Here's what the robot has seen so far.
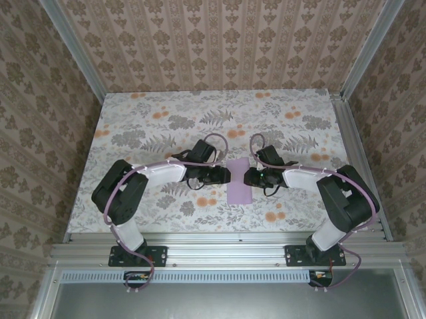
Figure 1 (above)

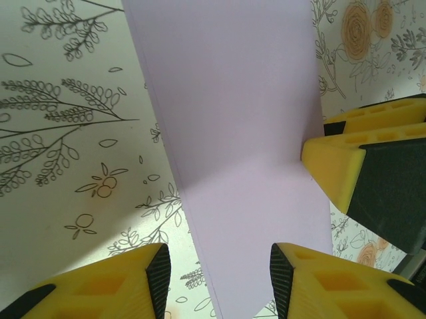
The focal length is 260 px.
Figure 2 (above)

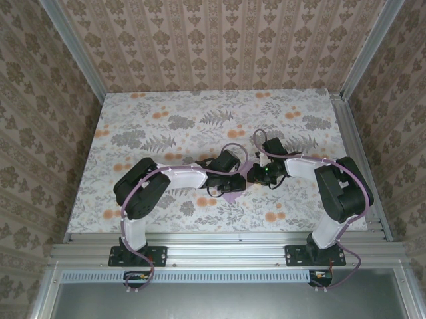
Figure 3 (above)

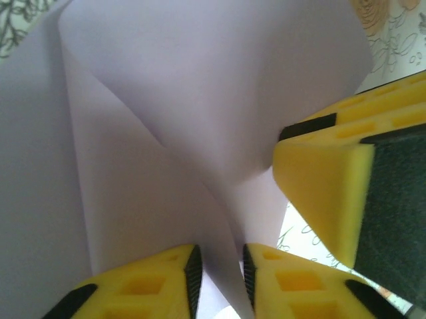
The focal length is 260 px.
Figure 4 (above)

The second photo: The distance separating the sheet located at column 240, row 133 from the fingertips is 2.5 in.
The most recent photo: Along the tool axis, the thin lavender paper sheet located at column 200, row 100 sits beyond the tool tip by 0.6 in.
